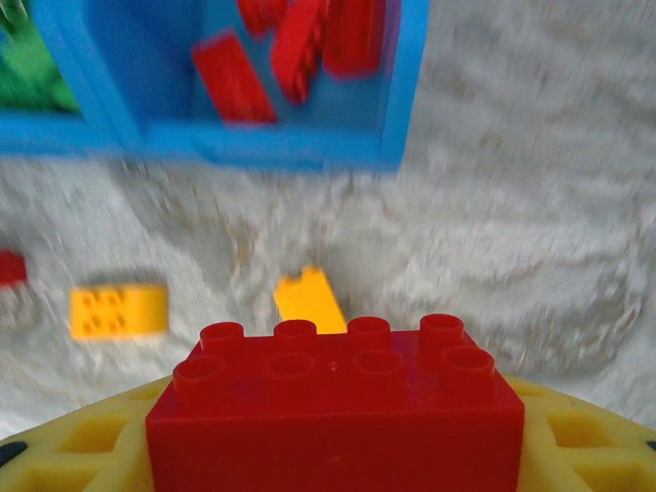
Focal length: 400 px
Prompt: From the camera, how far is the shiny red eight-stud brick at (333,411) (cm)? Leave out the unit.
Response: 6.0

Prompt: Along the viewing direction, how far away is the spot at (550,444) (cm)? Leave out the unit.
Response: 6.1

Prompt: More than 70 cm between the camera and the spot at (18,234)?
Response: Nope.

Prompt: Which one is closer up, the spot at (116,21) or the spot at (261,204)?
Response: spot at (116,21)

